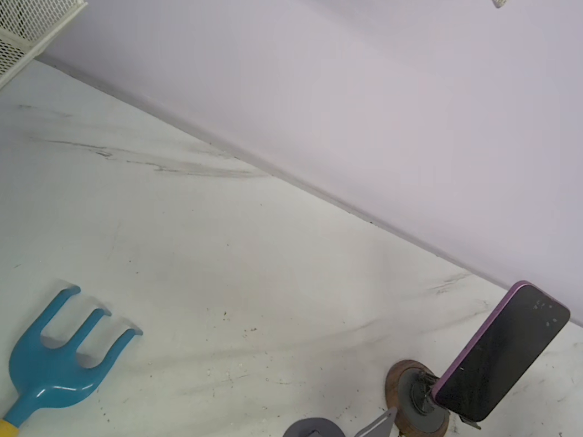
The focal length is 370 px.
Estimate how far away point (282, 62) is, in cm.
45.1
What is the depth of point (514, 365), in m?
0.381
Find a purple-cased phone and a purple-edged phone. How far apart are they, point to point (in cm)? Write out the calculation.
Purple-cased phone: pixel (520, 284), depth ≈ 35.2 cm
Purple-edged phone: pixel (527, 318), depth ≈ 36.2 cm
Gap across the image ≈ 3.4 cm
Depth gap = 36.2 - 35.2 = 1.0 cm
Distance = √(gap across the image² + depth gap²) = √(3.4² + 1.0²) = 3.5 cm
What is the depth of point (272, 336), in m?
0.412
